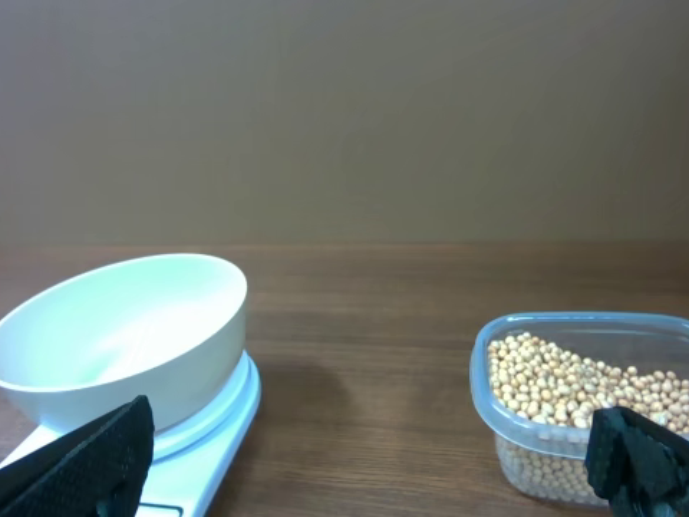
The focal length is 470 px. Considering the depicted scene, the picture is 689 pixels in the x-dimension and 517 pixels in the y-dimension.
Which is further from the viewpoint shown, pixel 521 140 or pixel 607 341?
pixel 521 140

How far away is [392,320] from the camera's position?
469mm

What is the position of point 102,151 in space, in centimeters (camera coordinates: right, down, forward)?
(-33.6, -15.0, 67.3)

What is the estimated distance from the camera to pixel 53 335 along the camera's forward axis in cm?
36.4

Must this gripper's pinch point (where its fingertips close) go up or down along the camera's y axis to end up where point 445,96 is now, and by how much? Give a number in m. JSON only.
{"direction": "up", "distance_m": 0.226}

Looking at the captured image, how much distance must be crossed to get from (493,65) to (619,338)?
34.3 cm

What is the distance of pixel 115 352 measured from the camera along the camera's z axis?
39.0 centimetres

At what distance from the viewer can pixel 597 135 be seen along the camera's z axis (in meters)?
0.522

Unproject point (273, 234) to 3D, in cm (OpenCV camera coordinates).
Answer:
(-10.0, -3.4, 67.7)

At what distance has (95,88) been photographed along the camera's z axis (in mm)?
632

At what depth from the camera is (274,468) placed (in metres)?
0.321

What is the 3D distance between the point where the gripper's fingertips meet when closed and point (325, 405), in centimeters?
29.0

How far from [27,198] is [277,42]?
1.549 ft

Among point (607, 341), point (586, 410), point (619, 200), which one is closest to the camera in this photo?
point (586, 410)

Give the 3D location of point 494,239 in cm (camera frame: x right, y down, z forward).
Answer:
(20.1, -2.6, 60.7)

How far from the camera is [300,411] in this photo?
36.8cm

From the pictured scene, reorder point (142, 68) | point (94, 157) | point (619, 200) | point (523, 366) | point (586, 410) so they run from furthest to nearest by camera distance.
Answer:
point (94, 157), point (142, 68), point (619, 200), point (523, 366), point (586, 410)

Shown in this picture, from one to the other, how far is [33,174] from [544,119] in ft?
2.356

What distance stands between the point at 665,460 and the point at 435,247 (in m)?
0.550

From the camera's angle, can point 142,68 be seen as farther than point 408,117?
Yes

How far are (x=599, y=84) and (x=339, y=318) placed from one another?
387 mm

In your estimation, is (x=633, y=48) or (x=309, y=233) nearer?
(x=633, y=48)

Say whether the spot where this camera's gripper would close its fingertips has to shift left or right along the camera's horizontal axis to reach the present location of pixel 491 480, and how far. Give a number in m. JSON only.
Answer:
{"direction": "right", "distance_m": 0.088}

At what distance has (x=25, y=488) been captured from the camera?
0.212 ft

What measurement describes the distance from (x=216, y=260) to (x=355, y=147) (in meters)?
0.275

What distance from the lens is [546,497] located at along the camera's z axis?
10.44 inches

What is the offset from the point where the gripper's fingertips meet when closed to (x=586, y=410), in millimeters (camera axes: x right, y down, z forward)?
(133, 53, 164)
